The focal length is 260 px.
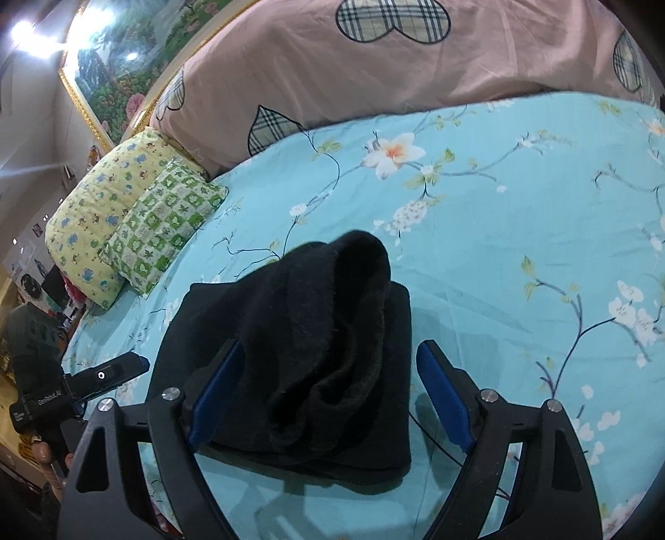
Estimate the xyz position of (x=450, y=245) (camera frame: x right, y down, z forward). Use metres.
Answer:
(0.107, -0.029, 0.214)

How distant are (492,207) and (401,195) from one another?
12.2cm

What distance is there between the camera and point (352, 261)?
0.430 ft

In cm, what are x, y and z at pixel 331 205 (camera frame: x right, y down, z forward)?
(0.1, -10.1, 35.6)

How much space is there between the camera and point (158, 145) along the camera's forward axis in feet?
1.91

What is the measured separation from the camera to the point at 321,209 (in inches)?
14.22

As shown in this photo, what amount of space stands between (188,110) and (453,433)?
778 millimetres

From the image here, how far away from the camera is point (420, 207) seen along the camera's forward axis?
268 mm

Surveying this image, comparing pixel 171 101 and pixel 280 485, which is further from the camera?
pixel 171 101

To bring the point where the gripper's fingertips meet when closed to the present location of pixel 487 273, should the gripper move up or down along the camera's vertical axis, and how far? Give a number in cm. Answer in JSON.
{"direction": "up", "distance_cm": 4.0}

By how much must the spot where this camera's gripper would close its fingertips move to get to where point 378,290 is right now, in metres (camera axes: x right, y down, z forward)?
(0.024, -0.030, 0.004)

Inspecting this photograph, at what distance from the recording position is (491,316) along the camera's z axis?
0.15 m

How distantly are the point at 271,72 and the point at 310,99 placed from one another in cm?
10.8

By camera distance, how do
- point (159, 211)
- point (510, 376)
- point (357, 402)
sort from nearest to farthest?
1. point (357, 402)
2. point (510, 376)
3. point (159, 211)

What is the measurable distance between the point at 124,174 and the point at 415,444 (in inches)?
34.11

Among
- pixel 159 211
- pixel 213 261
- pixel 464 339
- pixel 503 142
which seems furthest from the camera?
pixel 159 211

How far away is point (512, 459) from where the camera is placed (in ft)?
0.28

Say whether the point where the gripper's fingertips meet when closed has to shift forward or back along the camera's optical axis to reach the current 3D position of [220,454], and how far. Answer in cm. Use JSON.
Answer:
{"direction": "forward", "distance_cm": 4.3}

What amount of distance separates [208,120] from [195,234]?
304mm

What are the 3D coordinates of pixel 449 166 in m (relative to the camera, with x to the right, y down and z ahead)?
(0.150, -0.139, 0.279)

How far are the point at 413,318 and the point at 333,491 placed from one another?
0.461ft

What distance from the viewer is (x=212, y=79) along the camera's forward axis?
422 millimetres

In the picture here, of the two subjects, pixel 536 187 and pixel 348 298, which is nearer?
pixel 348 298

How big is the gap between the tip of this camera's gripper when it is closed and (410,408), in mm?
69

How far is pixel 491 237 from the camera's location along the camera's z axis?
19.1 centimetres

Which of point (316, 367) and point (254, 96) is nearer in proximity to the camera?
point (316, 367)

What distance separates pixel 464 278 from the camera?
186 mm
